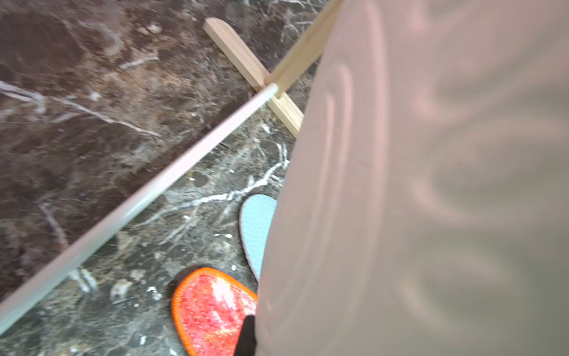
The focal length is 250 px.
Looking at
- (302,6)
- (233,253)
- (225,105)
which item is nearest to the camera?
(233,253)

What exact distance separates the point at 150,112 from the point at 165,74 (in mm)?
51

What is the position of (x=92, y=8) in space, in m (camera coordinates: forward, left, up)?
(0.244, 0.196, 0.162)

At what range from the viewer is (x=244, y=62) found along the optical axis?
12.76 inches

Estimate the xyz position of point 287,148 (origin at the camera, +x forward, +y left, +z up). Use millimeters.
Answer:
(338, -2, 36)

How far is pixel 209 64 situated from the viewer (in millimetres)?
308

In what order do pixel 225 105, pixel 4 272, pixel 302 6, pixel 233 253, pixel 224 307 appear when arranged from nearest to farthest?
1. pixel 4 272
2. pixel 224 307
3. pixel 233 253
4. pixel 225 105
5. pixel 302 6

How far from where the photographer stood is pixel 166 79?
0.878ft

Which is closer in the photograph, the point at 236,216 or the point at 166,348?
the point at 166,348

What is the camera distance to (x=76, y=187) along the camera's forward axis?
19.0 centimetres

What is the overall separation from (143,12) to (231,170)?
195 millimetres

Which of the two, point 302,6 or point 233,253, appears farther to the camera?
point 302,6

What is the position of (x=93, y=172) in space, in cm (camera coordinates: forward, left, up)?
(20.0, 16.1, 0.4)

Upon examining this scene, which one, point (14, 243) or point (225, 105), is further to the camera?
point (225, 105)

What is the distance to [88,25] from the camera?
0.24 metres

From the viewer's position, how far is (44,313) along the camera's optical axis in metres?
0.16

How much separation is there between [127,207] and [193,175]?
0.07 meters

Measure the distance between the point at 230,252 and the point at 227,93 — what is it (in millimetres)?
179

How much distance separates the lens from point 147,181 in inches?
8.77

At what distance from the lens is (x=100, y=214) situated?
193 mm

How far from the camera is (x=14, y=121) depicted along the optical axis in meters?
0.18

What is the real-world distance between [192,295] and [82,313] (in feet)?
0.25

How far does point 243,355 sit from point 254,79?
0.31 metres
